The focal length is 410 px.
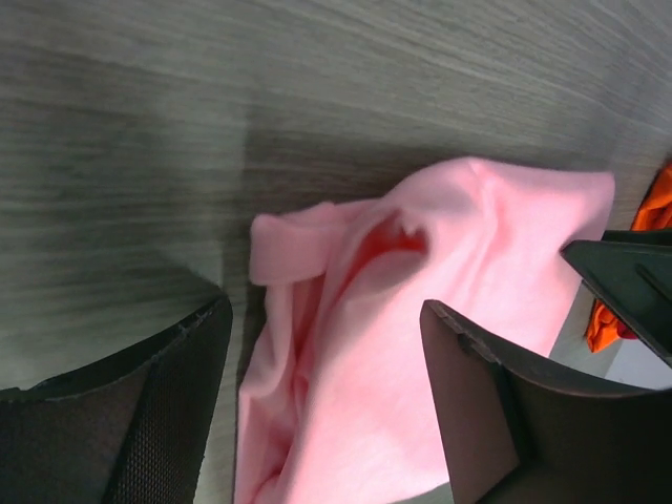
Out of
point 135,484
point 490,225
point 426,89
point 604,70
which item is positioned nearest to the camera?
point 135,484

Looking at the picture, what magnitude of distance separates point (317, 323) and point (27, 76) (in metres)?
0.11

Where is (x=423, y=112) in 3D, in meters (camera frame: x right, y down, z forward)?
(0.037, -0.060, 0.174)

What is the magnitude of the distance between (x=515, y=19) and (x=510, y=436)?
0.608 feet

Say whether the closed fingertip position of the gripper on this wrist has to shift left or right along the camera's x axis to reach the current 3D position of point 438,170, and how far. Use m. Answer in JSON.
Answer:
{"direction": "right", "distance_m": 0.044}

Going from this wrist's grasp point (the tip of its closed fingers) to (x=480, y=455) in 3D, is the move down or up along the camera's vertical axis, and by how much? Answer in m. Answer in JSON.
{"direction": "down", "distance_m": 0.026}

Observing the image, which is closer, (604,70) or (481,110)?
(481,110)

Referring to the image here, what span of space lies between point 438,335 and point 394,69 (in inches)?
3.96

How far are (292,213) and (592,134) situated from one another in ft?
0.78

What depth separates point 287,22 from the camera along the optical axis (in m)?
0.12

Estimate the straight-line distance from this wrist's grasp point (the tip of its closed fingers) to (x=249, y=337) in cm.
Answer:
3.9

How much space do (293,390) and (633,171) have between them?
0.36 meters

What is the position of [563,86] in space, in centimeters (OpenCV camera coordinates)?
(12.9, -9.6, 23.2)

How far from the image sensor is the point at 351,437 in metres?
0.17

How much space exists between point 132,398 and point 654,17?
1.173 feet

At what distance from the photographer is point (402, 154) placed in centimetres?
17.6

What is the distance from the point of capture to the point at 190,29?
11.0 centimetres

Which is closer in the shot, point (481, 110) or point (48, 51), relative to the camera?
point (48, 51)

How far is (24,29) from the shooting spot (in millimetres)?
91

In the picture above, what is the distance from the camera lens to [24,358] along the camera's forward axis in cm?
11.7

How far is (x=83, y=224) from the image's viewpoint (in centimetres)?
11.3

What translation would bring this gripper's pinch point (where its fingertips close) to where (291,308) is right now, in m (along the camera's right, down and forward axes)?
(-0.014, 0.002, 0.004)

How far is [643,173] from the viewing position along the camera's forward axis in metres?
0.37

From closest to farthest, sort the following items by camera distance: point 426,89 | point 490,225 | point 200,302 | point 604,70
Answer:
point 200,302 < point 426,89 < point 490,225 < point 604,70

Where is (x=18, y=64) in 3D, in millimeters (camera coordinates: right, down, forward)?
(-72, -43, 92)

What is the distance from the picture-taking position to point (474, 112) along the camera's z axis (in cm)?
19.4

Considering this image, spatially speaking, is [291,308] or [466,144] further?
[466,144]
